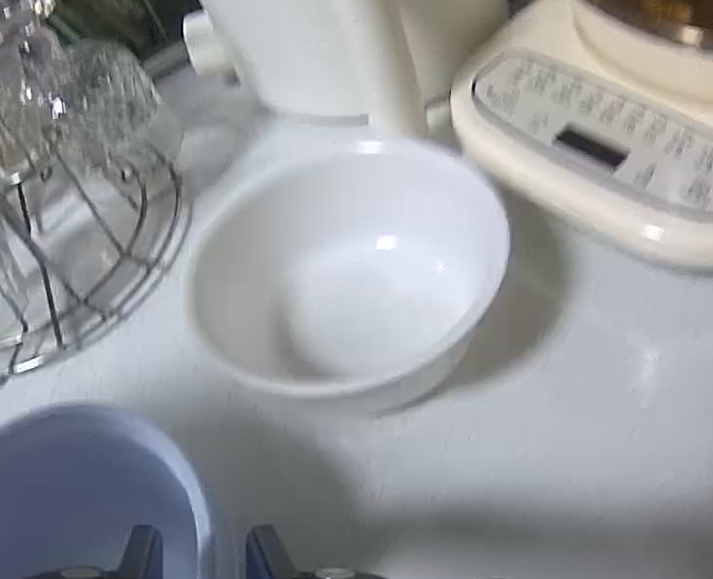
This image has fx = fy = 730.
> Identify the one closer to the camera: the plain white bowl at (348,272) or the blue bowl at (69,507).
the blue bowl
> Camera-to-rack at (29,252) range, in millimetres?
295 mm
> Which is more close to camera, the surface at (127,389) or the surface at (650,229)?
the surface at (650,229)
> need distance the surface at (127,389) to the surface at (520,248)
[millimetres]
176 mm
> Now find how far the rack at (29,252) is from the surface at (46,466). [millimetres]
139 mm
> Please compare the surface at (46,466) and the surface at (520,248) and say which is nearer to the camera.
the surface at (46,466)
